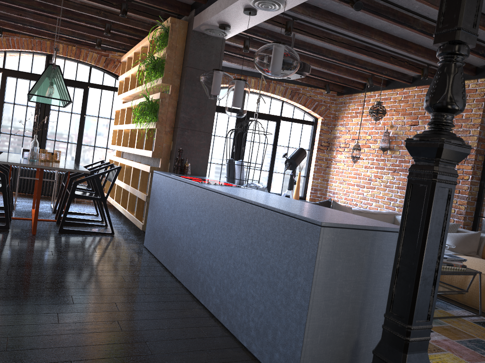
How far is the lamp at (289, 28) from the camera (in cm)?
462.2
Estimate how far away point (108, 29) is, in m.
5.70
